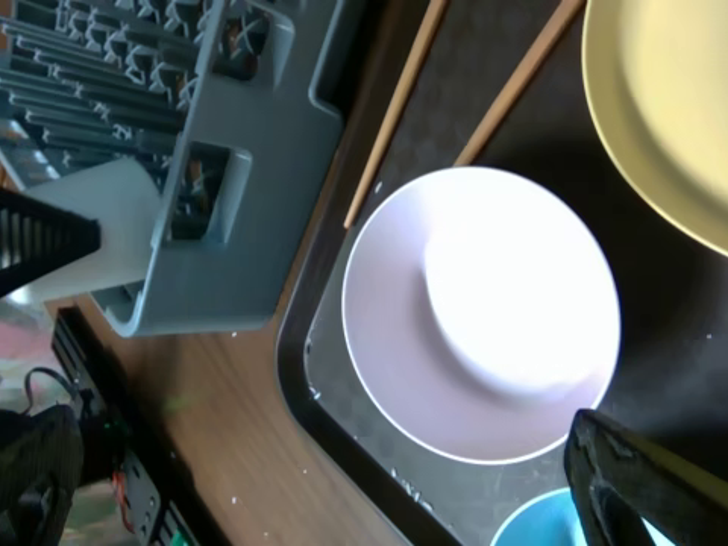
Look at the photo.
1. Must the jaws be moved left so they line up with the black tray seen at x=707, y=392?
no
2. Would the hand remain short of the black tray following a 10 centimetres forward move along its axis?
no
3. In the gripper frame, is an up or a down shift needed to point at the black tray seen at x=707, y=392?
down
